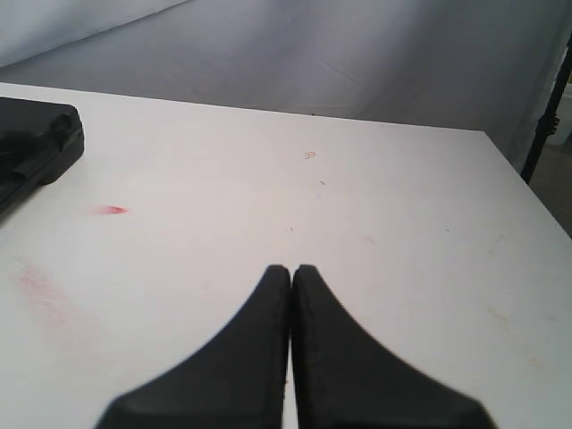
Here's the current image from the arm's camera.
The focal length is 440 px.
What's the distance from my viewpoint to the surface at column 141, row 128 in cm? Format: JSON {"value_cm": 58.5}
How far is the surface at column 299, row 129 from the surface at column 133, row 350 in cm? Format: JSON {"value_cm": 41.1}
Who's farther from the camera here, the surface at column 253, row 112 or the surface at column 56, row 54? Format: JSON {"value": "surface at column 56, row 54"}
